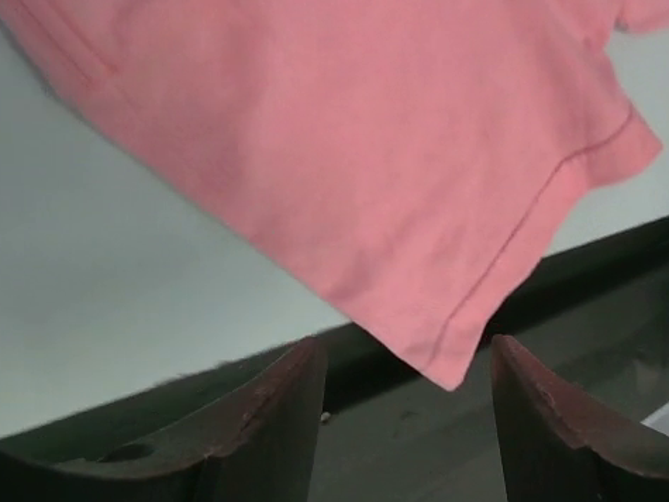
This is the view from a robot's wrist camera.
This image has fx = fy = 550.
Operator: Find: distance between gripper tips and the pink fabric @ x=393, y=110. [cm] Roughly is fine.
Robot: 9
